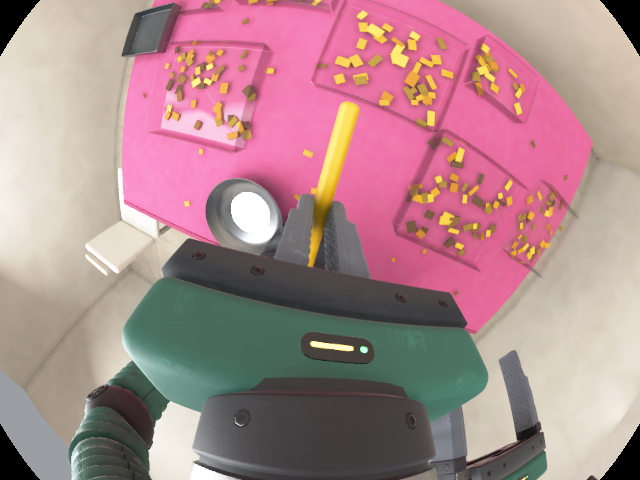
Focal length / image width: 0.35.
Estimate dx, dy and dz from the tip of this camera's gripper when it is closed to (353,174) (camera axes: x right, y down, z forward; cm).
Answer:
(11.3, -19.5, 53.4)

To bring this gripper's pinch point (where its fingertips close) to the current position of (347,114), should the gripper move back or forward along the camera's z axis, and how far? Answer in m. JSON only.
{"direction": "back", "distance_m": 0.051}

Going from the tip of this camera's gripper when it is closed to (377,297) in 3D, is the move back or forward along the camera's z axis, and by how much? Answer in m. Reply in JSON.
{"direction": "back", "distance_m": 0.112}

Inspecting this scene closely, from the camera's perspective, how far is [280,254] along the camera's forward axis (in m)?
0.10

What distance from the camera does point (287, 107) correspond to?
63.7cm

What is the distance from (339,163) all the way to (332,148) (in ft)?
0.04

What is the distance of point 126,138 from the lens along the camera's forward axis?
0.74 meters

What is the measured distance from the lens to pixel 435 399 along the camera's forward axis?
43 millimetres

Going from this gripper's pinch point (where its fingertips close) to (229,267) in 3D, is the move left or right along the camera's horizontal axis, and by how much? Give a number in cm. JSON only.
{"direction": "left", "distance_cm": 2.8}

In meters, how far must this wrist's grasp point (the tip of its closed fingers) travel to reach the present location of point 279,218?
0.64

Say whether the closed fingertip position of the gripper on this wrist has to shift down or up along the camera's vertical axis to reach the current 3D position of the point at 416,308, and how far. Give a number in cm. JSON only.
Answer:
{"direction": "down", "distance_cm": 4.9}

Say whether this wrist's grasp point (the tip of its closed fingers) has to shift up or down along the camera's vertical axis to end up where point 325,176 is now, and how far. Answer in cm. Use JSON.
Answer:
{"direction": "up", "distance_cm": 2.2}

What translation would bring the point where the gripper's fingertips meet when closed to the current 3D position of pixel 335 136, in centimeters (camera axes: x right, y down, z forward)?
(1.1, -4.7, -4.2)

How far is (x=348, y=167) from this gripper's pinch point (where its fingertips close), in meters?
0.58

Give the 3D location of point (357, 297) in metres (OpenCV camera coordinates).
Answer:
(0.012, 0.019, 0.070)

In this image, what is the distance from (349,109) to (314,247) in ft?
0.37

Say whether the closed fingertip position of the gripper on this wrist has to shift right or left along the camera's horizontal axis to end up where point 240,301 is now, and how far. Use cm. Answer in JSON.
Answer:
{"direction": "left", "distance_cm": 2.1}

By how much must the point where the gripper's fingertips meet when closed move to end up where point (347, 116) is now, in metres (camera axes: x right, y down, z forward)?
(0.019, -0.059, -0.050)

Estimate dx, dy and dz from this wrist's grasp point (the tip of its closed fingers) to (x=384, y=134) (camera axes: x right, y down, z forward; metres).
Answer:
(0.207, -0.314, 0.454)
